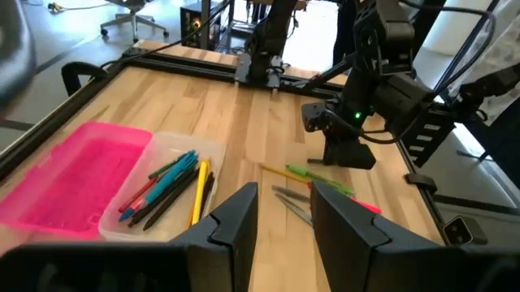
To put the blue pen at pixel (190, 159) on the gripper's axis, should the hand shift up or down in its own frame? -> down
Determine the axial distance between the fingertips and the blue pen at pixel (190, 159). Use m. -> 0.342
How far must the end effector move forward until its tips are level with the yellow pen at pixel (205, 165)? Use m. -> 0.332
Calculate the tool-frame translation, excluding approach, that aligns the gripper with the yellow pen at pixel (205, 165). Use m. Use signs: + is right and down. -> -0.112, 0.133
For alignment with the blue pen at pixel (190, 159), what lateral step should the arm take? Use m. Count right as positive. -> -0.140
